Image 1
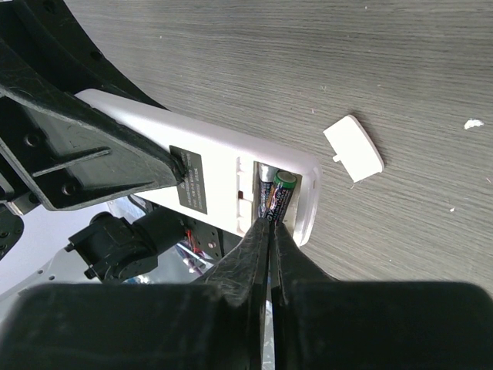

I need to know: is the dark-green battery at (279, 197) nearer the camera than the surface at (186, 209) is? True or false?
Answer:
true
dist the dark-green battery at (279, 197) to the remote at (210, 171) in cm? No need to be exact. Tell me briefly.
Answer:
Approximately 3 cm.
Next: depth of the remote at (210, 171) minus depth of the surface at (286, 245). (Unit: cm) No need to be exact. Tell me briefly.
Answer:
About 5 cm further away.
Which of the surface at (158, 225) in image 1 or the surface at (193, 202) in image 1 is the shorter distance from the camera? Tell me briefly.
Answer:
The surface at (193, 202) in image 1 is closer.
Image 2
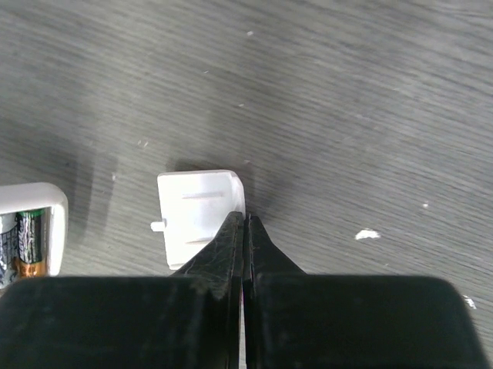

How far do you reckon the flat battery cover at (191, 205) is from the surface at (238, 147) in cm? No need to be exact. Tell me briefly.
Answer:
3 cm or so.
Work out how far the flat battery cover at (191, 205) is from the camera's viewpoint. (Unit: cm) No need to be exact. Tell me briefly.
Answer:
The flat battery cover at (191, 205) sits about 15 cm away.
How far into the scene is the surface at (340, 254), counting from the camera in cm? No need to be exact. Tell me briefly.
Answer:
Approximately 15 cm.
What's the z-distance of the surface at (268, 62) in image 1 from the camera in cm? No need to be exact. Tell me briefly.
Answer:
28 cm or so.
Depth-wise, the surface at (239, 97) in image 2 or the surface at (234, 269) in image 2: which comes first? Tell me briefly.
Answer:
That would be the surface at (234, 269) in image 2.
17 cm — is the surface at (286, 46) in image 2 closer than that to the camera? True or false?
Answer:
true
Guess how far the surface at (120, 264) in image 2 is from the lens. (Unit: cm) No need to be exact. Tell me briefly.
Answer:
Somewhere near 17 cm.
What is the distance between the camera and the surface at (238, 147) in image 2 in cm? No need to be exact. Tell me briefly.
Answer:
The camera is 14 cm from the surface at (238, 147) in image 2.
